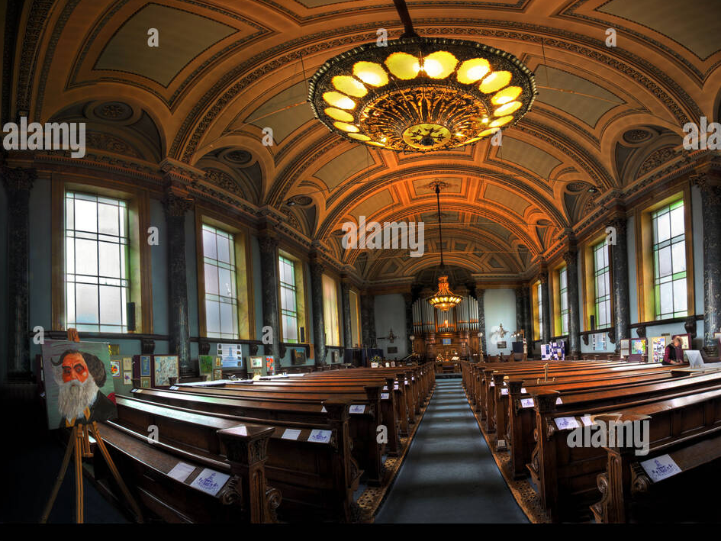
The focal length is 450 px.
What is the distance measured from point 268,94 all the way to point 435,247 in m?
15.9

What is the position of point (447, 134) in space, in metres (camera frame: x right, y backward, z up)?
(1.14, -5.87, 1.77)

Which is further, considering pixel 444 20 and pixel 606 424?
pixel 444 20

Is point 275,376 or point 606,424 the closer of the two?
point 606,424

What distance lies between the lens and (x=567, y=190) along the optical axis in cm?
1391

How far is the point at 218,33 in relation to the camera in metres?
7.59

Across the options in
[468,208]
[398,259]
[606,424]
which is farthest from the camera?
[398,259]

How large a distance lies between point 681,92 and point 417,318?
1796cm

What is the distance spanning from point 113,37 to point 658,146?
36.3ft

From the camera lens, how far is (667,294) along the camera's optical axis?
1017 cm

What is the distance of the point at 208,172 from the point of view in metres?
10.9

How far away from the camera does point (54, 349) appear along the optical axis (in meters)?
2.50

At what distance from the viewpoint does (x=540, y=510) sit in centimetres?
278

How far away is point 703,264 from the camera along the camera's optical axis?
8658 mm

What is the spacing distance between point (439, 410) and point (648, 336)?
18.8 feet

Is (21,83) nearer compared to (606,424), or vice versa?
(606,424)

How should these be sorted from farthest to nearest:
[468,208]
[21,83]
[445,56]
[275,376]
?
[468,208] > [275,376] > [21,83] > [445,56]

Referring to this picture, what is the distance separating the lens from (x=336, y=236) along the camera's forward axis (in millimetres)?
18799

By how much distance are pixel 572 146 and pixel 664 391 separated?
389 inches

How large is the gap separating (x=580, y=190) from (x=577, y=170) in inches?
66.0

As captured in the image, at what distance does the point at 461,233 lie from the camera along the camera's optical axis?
2321 centimetres

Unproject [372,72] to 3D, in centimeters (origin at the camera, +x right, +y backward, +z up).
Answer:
(14, -495, 216)

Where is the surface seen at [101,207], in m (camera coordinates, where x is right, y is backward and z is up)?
(-4.72, -8.57, 1.16)
